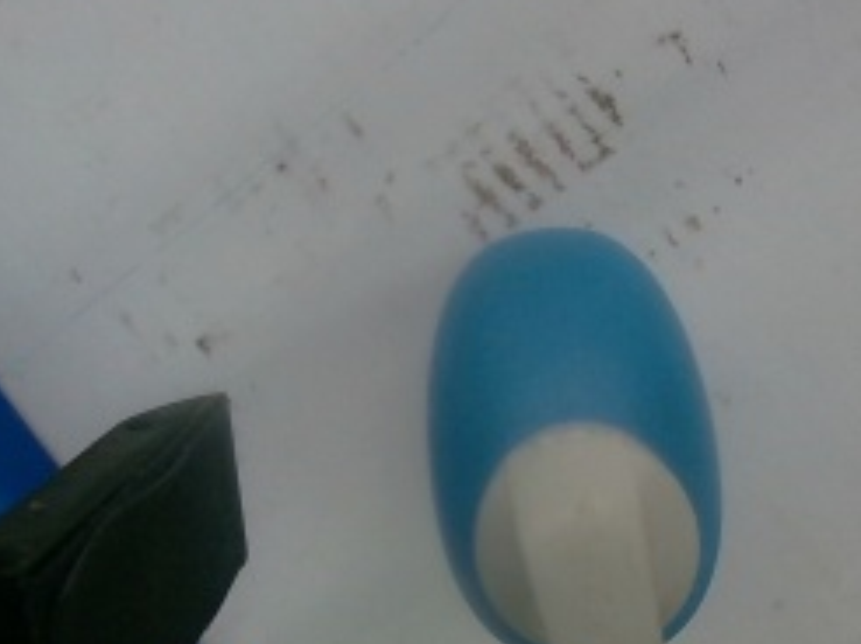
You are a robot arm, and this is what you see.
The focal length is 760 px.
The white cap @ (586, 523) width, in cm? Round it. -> 3 cm
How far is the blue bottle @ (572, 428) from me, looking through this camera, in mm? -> 117 mm
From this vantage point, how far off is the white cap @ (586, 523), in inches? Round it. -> 4 in
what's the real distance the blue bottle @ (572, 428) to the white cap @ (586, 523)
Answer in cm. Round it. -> 2 cm
